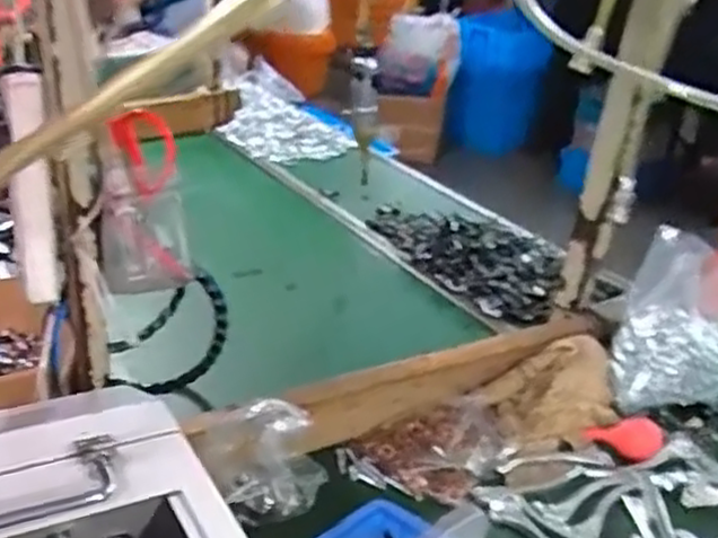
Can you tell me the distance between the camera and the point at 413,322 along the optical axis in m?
1.267

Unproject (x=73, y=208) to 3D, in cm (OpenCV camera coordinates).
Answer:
(-25.4, -5.6, 68.7)

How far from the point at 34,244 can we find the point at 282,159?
1.173 meters

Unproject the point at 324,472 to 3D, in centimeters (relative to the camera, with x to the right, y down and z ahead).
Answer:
(-3.8, 23.0, 88.4)

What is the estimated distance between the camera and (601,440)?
0.967m

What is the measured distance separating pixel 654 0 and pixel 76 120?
2.583 feet

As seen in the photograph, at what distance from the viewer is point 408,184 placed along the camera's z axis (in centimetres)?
158.6

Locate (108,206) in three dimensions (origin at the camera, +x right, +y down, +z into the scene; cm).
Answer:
(-21.8, -5.5, 67.5)

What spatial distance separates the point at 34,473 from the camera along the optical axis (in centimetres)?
48.2

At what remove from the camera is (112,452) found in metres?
0.504

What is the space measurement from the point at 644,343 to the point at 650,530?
245 mm

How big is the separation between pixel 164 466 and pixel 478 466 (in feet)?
1.594

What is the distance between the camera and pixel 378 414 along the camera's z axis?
0.935 metres

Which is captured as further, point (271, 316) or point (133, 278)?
point (271, 316)

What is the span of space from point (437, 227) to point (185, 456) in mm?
971

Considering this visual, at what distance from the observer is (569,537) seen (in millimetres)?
833

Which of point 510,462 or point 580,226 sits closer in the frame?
point 510,462

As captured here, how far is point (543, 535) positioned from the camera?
0.838 meters

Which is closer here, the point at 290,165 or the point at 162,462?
the point at 162,462

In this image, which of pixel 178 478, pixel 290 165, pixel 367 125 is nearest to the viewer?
pixel 178 478

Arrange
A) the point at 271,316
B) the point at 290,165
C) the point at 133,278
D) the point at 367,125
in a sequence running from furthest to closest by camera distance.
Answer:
the point at 290,165, the point at 367,125, the point at 271,316, the point at 133,278

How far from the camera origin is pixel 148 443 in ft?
1.714

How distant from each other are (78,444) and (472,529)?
1.255 feet
